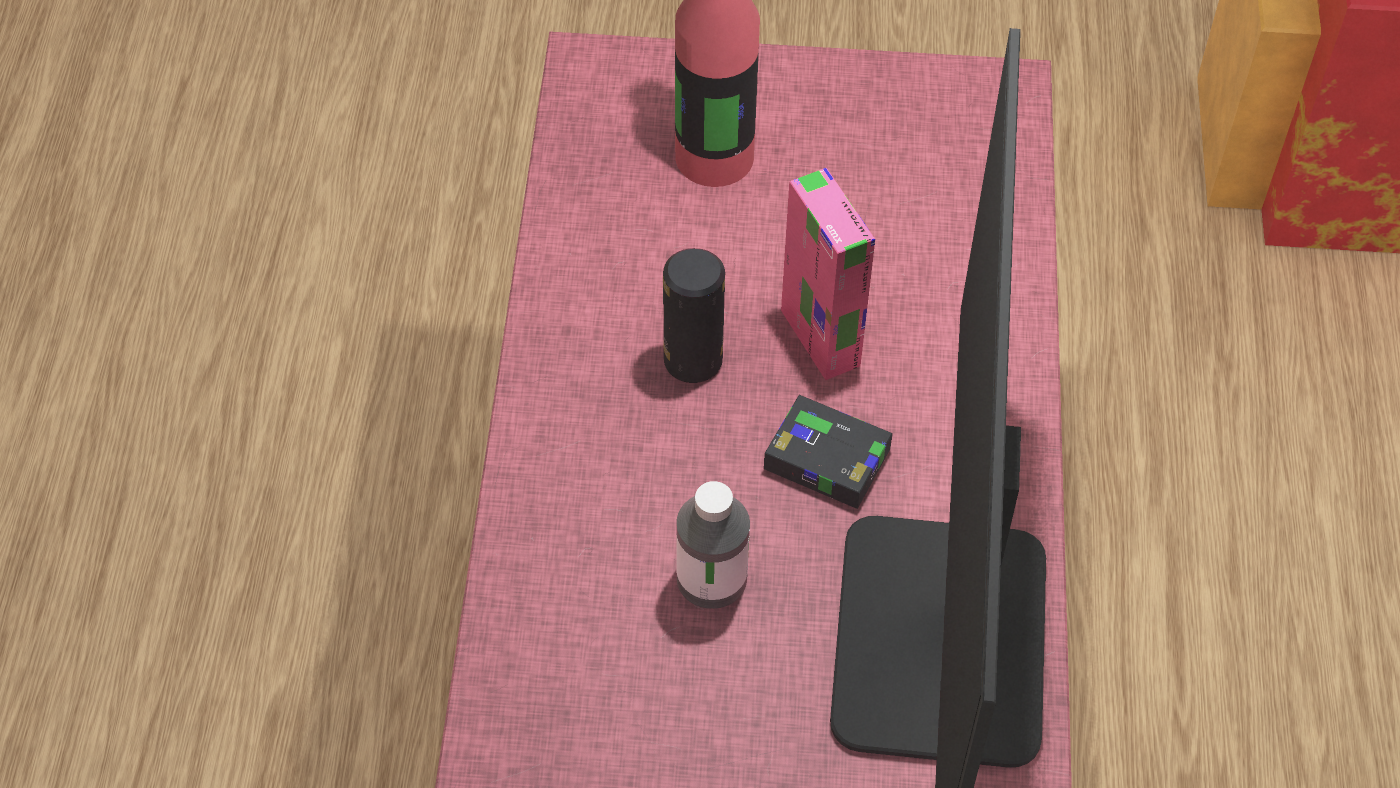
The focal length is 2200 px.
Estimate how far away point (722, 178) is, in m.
2.096
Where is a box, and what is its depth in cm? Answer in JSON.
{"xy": [826, 273], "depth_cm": 186.9}
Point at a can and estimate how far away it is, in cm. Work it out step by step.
Location: (693, 314)
Edges: (663, 315), (723, 315)
Span in pixels = 723 - 663 = 60 px
Real span ≈ 5.2 cm
Distance from the camera = focal length · real span / span in pixels = 2200 · 5.2 / 60 = 190.7 cm
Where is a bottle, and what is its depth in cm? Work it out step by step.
Location: (712, 547)
Edges: (676, 545), (748, 545)
Span in pixels = 748 - 676 = 72 px
Real span ≈ 5.8 cm
Distance from the camera = focal length · real span / span in pixels = 2200 · 5.8 / 72 = 177.2 cm
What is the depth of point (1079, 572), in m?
2.950
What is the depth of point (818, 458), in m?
1.896
